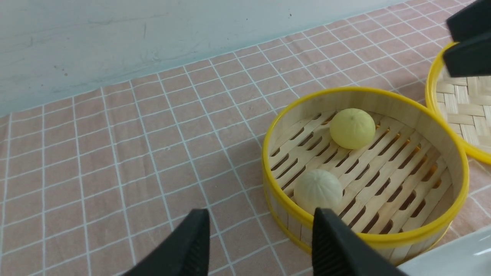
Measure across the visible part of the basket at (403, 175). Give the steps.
Physical size ~ 21.4 cm
Edge pixels: (262, 160), (468, 187)
Size in the image = sqrt((468 - 262)**2 + (187 - 160)**2) = 208 px
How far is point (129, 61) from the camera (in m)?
0.593
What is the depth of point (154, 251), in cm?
8.5
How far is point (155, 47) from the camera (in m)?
0.595
